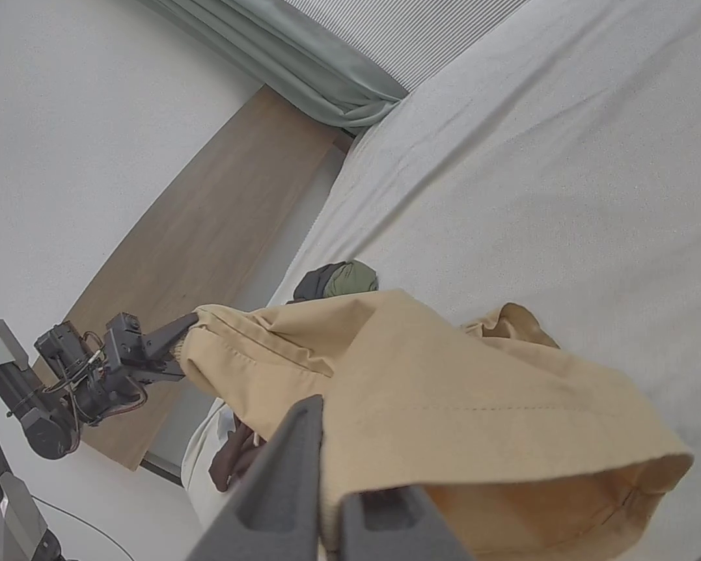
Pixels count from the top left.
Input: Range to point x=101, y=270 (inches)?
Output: Roughly 33 inches from the viewpoint.
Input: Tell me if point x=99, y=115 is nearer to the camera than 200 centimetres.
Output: Yep.
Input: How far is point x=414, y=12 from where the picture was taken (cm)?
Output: It's 96 centimetres away.
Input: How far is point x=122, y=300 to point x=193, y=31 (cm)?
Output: Somewhere around 115 centimetres.
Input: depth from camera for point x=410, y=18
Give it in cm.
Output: Roughly 99 centimetres.
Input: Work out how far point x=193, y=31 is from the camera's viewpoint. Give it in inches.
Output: I'd say 43 inches.
